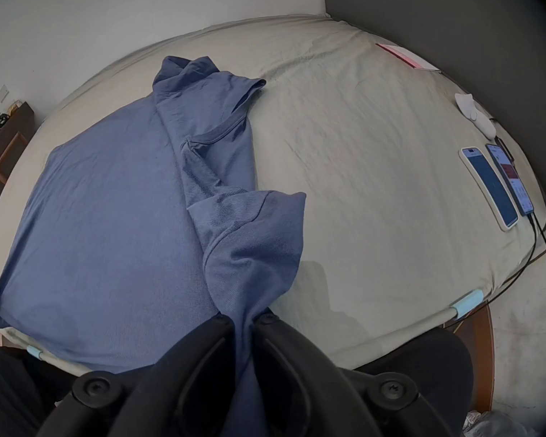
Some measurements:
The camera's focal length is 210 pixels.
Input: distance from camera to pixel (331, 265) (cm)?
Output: Roughly 18.5 centimetres.
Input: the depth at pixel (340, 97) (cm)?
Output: I'd say 31.1 centimetres.
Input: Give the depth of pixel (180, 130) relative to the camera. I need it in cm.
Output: 27.3 centimetres.
